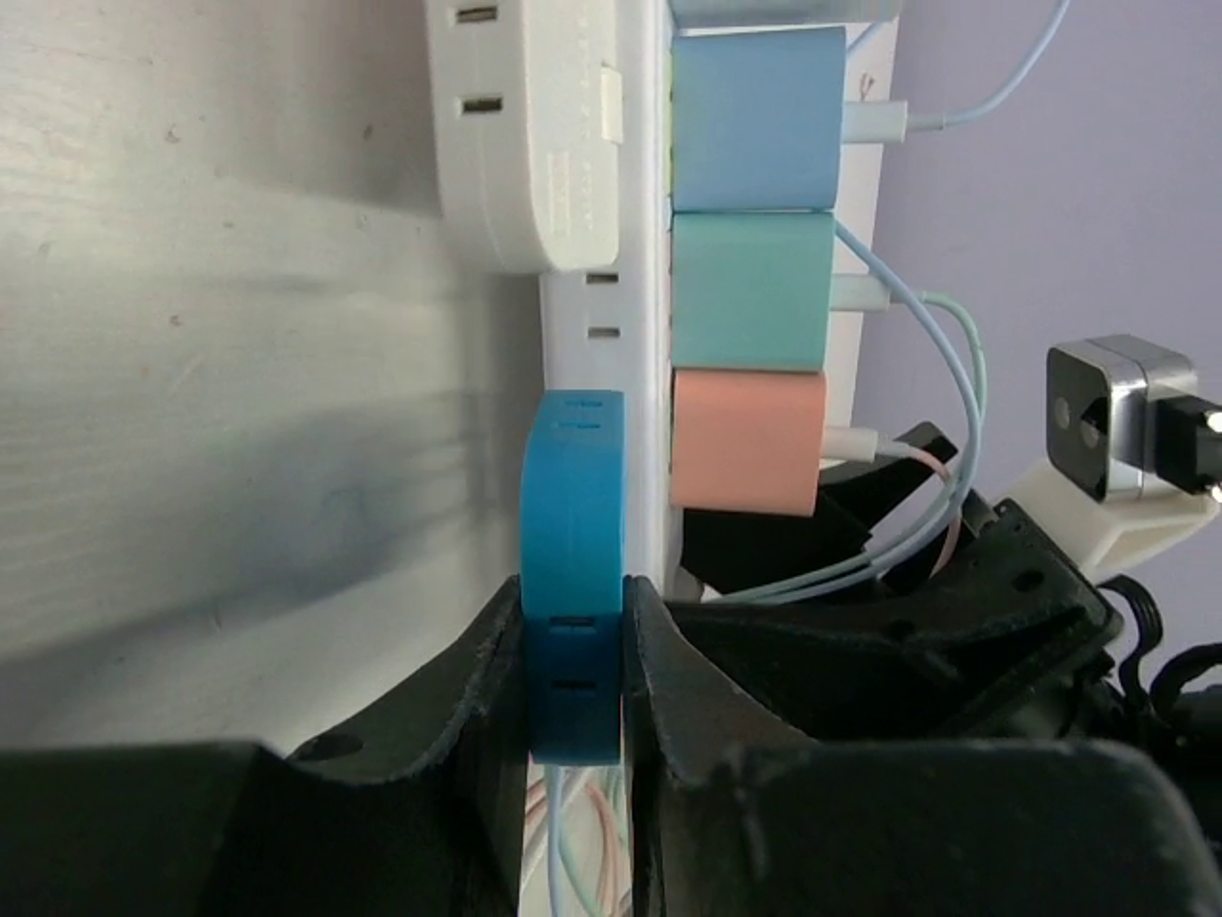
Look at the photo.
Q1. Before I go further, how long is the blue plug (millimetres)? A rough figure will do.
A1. 69

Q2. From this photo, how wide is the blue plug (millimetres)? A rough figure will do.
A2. 16

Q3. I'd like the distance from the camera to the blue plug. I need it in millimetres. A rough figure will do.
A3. 122

